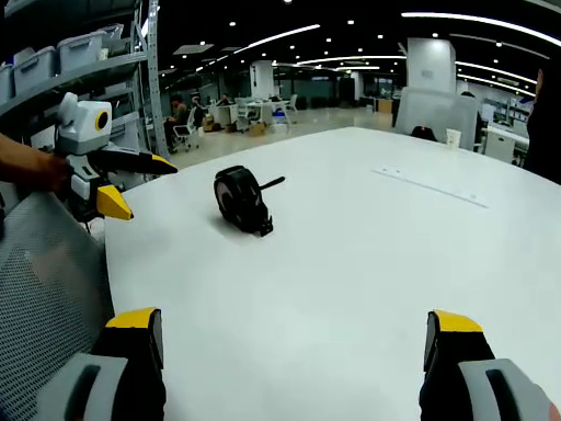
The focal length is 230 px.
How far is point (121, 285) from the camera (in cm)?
22.2
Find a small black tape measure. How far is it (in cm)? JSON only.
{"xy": [243, 200], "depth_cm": 31.4}
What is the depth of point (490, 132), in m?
2.02
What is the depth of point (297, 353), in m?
0.16
